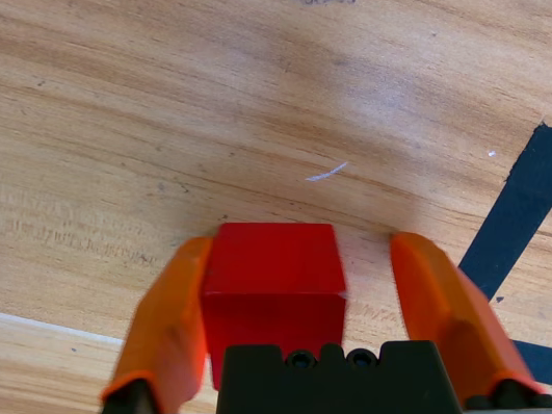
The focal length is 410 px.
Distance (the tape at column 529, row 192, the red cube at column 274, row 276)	4 in
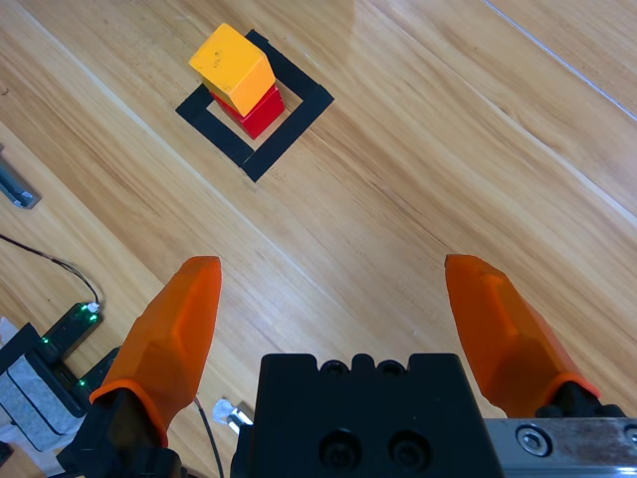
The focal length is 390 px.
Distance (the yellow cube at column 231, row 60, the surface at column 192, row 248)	6 in
